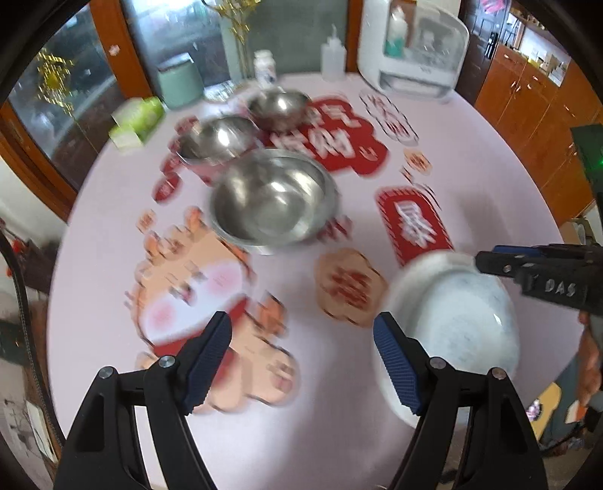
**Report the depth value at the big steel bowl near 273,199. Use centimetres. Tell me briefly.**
Its depth is about 31.3 centimetres.

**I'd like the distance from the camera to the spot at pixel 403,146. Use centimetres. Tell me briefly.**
Close to 36.7 centimetres.

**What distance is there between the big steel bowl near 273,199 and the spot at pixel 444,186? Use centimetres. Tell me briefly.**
My estimate is 28.5 centimetres.

